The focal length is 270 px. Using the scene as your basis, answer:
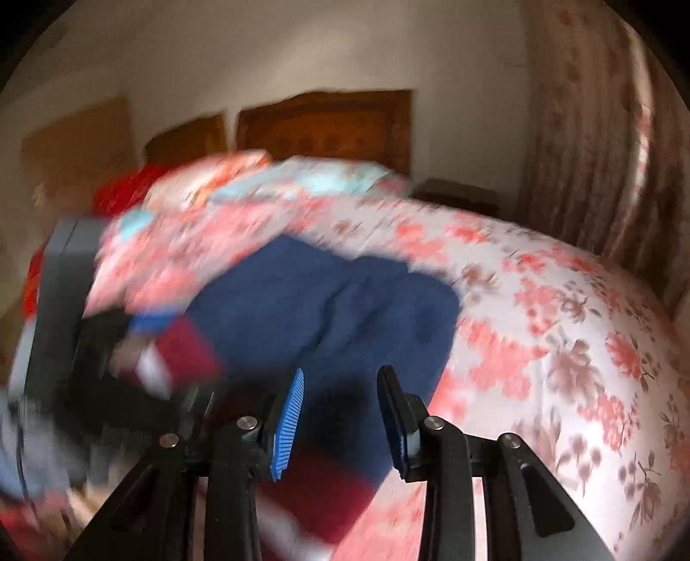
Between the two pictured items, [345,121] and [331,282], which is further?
[345,121]

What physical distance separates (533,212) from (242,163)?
152.3 centimetres

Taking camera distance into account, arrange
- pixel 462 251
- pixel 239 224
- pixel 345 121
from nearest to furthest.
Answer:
pixel 462 251 < pixel 239 224 < pixel 345 121

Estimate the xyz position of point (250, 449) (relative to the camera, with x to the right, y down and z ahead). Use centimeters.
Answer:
(-2.6, 4.3, 6.6)

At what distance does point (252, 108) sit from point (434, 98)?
1.421 metres

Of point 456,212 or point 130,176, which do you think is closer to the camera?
point 456,212

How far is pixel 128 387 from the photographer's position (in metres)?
0.107

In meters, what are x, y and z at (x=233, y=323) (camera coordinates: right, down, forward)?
(-0.079, 0.017, 0.184)

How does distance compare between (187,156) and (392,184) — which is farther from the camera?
(187,156)

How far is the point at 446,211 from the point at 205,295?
1.432 ft

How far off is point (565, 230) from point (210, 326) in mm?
964

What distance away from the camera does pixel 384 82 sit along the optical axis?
4.219 feet

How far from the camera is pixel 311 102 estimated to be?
1.493 metres

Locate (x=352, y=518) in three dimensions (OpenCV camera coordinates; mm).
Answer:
(6, 106, 98)

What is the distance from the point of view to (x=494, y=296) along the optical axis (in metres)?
0.256

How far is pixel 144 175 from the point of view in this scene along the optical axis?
6.244 feet

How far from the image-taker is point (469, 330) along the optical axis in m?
0.221

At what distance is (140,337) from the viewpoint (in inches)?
6.82

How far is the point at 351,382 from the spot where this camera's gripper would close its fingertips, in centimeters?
1.6

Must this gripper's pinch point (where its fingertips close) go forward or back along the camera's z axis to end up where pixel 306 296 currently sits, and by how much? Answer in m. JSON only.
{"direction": "forward", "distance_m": 0.072}

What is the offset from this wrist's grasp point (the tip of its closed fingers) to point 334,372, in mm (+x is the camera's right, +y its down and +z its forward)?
(-4, 5, 19)

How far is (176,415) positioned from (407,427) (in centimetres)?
10.9

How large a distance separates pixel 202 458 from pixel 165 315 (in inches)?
6.94

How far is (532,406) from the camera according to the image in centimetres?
15.2

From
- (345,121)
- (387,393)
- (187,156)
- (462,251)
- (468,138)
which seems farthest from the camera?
(187,156)

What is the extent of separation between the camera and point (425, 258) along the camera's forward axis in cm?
32.1

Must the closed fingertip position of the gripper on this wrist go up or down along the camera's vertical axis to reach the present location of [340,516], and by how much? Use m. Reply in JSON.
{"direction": "down", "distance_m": 0.069}
